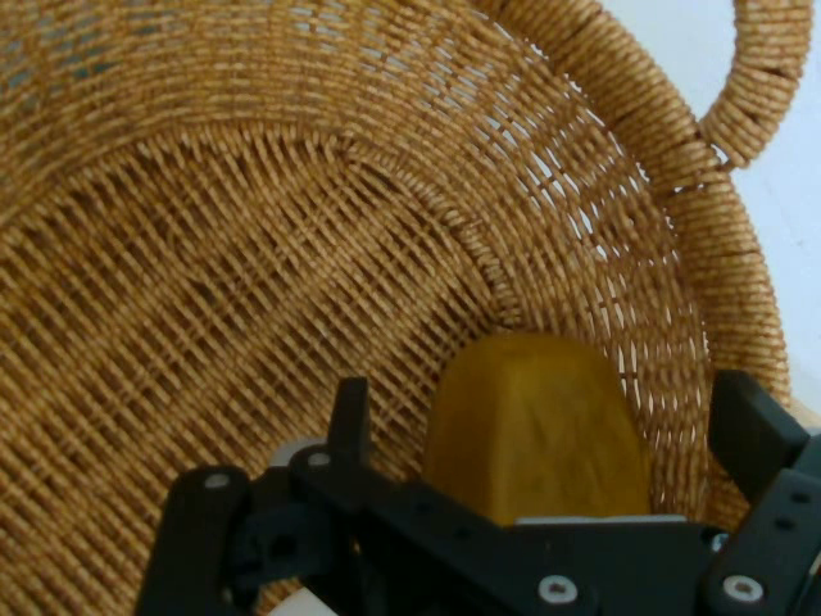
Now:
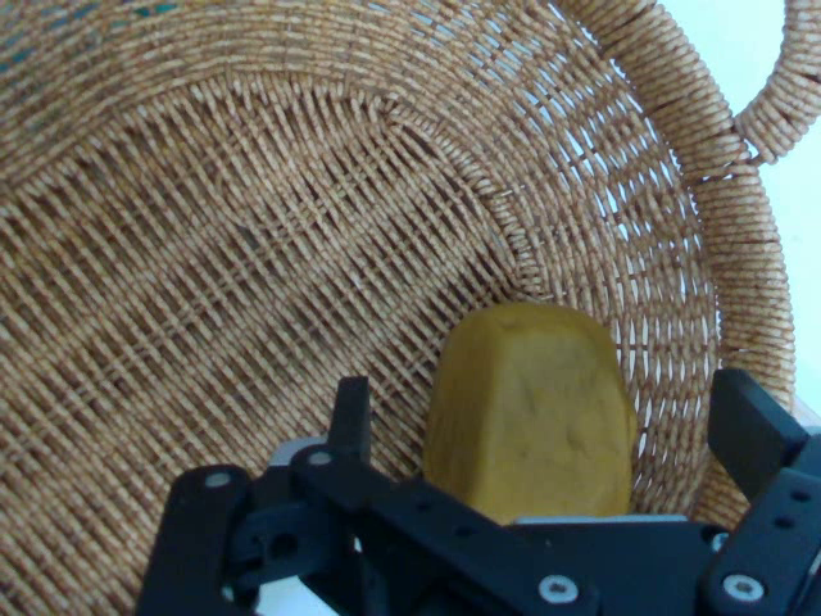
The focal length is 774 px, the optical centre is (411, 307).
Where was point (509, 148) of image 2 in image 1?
[476, 176]
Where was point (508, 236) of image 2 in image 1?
[482, 268]
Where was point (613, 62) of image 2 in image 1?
[568, 77]
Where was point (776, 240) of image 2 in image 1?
[756, 250]
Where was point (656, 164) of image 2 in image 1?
[625, 180]
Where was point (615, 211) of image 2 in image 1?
[590, 232]
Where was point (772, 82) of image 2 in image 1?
[731, 81]
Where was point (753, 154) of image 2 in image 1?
[723, 160]
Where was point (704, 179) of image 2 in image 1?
[676, 190]
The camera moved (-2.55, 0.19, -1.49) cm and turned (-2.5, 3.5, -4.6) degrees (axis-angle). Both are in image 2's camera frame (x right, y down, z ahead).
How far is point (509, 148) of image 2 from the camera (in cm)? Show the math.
In image 1: (476, 176)
Lens distortion: small
Without the rotation = (476, 176) rotated by (2.5, -3.5, 4.6) degrees = (441, 145)
Parallax in x = 441 - 509 = -68 px
Pixels from centre = 441 - 411 = 30 px
Depth = (focal length * move right - pixels from centre * move ahead) / parallax = (774 * (-2.55) - 30 * (-1.49)) / (-68) = (-1973.7 - (-44.7)) / (-68) = -1929 / (-68) = 28.4 cm
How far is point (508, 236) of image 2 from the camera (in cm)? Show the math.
In image 1: (482, 268)
Lens distortion: small
Without the rotation = (482, 268) rotated by (2.5, -3.5, 4.6) degrees = (439, 238)
Parallax in x = 439 - 508 = -69 px
Pixels from centre = 439 - 411 = 28 px
Depth = (focal length * move right - pixels from centre * move ahead) / parallax = (774 * (-2.55) - 28 * (-1.49)) / (-69) = (-1973.7 - (-41.72)) / (-69) = -1931.98 / (-69) = 28.0 cm
